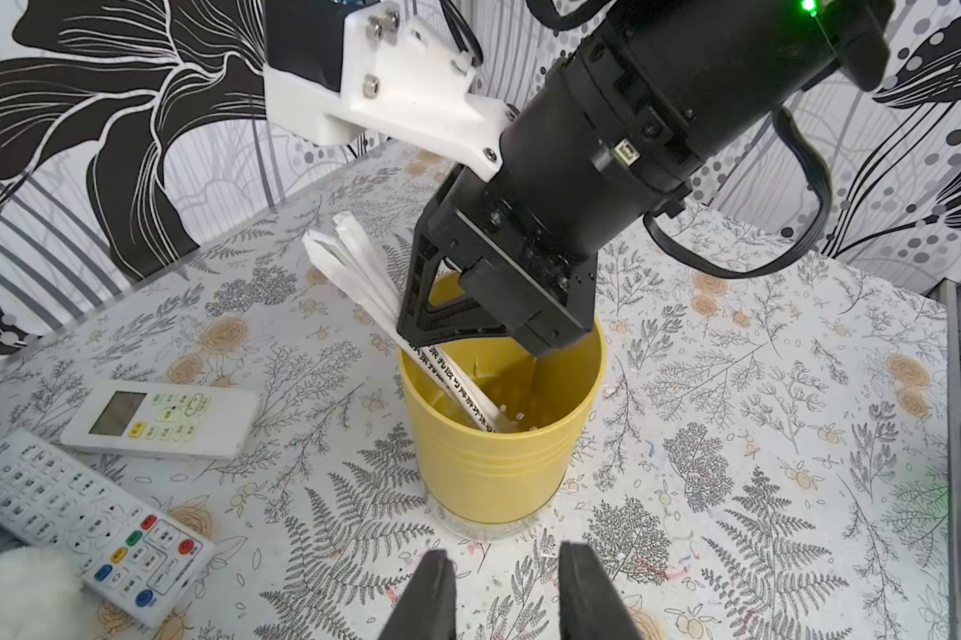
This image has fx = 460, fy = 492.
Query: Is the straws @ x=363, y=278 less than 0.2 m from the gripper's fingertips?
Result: Yes
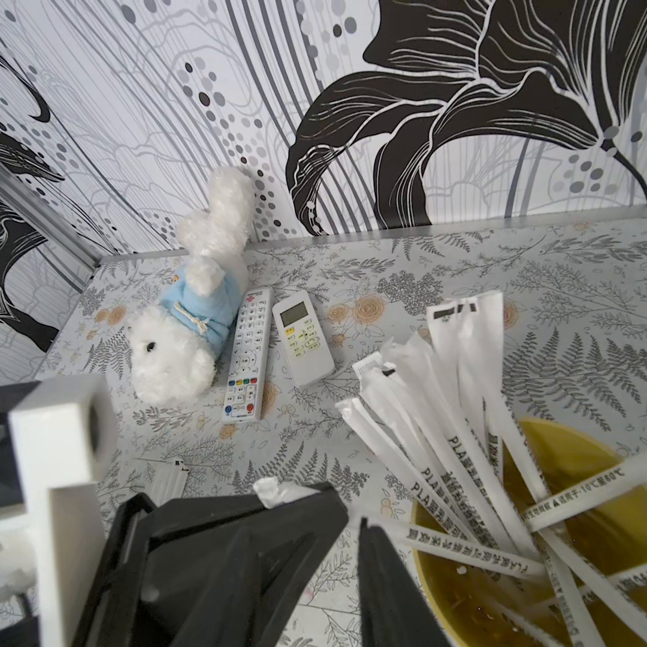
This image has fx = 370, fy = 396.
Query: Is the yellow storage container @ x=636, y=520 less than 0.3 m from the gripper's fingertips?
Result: Yes
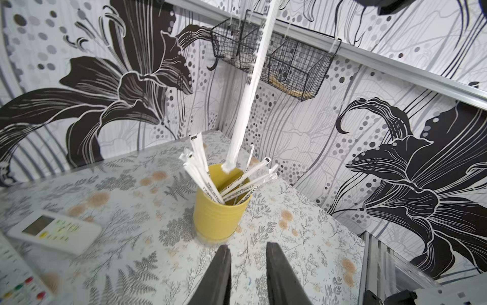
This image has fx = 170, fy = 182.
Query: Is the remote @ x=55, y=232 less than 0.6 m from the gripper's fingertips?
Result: Yes
